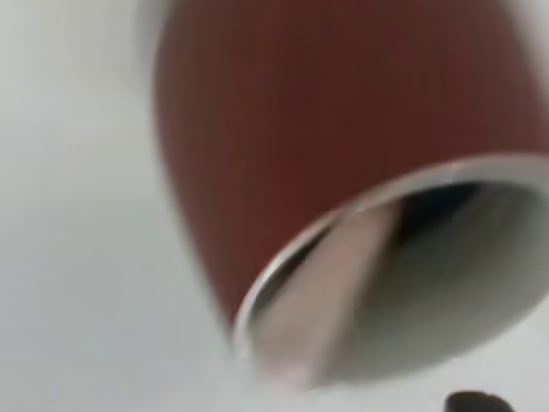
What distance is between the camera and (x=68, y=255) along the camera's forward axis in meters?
0.325

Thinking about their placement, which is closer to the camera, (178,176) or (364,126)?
(364,126)

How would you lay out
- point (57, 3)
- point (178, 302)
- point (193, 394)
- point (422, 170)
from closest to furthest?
1. point (422, 170)
2. point (57, 3)
3. point (178, 302)
4. point (193, 394)

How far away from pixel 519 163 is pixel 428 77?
1.07 inches

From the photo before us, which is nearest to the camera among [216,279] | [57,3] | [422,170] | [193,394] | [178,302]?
[422,170]

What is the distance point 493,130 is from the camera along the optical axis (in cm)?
20.4

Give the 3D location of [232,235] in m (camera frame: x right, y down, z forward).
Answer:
(-0.010, 0.007, 0.213)

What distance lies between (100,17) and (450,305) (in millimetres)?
129

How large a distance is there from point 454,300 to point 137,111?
110 millimetres

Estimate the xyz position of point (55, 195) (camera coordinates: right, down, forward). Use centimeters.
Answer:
(-7.0, -0.3, 30.1)

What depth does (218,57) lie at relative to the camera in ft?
0.733

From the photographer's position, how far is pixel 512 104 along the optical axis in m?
0.211

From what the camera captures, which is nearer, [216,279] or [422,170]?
[422,170]

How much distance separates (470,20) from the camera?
0.221 metres

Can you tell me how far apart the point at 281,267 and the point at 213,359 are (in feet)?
0.660

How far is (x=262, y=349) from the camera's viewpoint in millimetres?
232

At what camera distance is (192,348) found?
1.279 ft

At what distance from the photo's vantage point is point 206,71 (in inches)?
8.85

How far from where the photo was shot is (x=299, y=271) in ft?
0.773

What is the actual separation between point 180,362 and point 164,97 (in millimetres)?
180

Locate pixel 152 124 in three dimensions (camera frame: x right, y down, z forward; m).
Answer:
(-0.037, -0.025, 0.289)

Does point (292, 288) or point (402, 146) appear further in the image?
point (292, 288)

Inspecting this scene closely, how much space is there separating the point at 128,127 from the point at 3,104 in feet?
0.123
